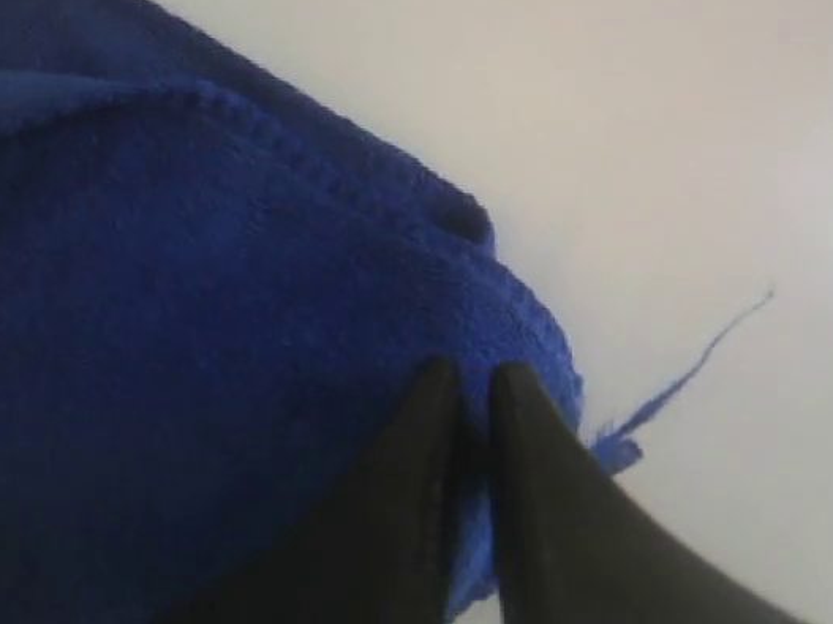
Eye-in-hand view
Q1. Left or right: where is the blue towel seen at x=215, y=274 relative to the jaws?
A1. Hmm, left.

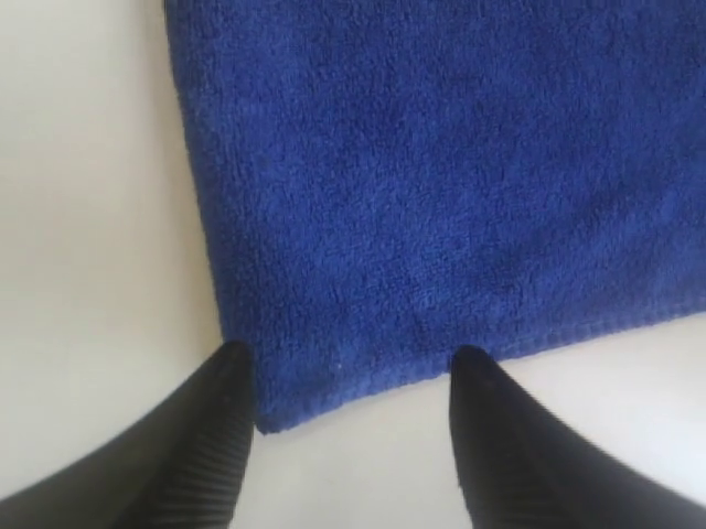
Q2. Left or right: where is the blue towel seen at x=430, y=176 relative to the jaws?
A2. Hmm, right.

